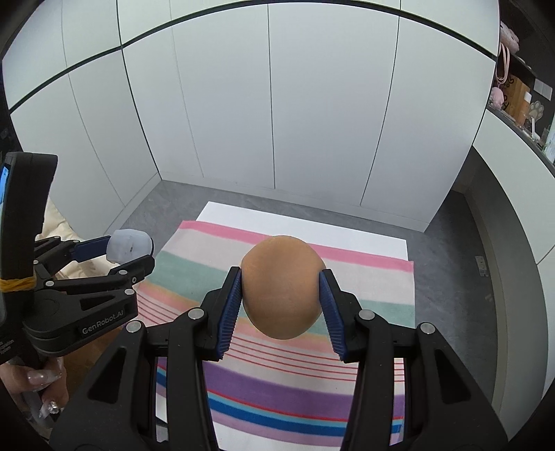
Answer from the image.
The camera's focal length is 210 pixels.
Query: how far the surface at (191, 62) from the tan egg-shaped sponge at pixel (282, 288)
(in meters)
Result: 1.056
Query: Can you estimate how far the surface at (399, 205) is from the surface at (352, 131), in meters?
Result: 0.472
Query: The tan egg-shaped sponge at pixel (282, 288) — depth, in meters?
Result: 0.109
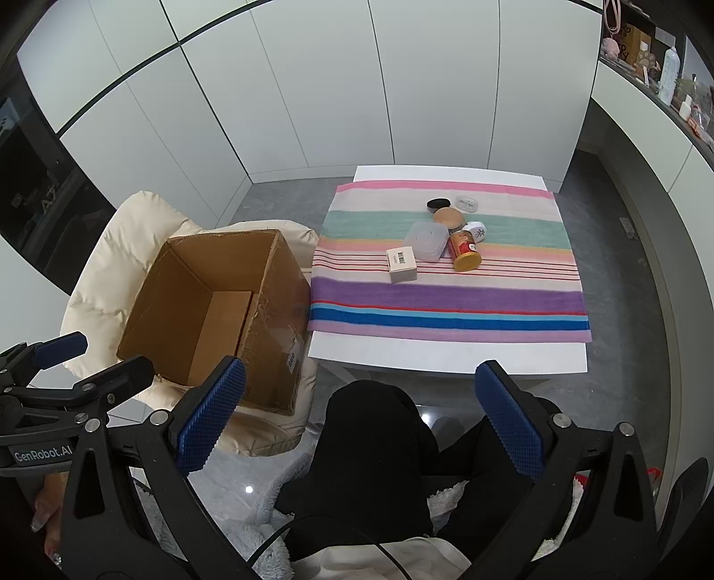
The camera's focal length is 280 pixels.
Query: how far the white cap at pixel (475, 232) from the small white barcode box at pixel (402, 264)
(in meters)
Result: 0.173
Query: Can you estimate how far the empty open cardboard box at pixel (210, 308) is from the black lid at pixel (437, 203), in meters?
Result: 0.620
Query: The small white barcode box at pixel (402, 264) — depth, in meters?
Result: 0.508
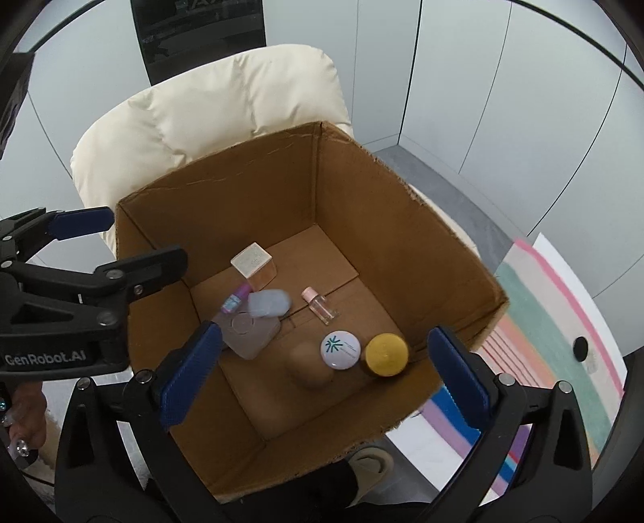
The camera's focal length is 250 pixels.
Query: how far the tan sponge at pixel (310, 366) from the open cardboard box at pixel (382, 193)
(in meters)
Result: 0.251
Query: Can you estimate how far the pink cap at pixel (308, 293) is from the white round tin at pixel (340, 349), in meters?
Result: 0.094
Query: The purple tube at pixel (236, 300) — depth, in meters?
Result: 0.333
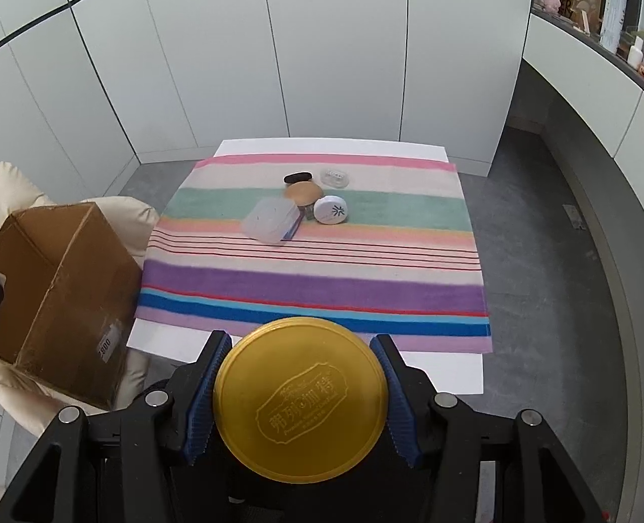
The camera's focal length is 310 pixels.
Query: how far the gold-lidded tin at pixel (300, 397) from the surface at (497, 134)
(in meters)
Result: 1.352
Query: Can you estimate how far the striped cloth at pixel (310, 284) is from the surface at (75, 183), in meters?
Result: 1.289
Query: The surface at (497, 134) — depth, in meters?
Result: 1.064
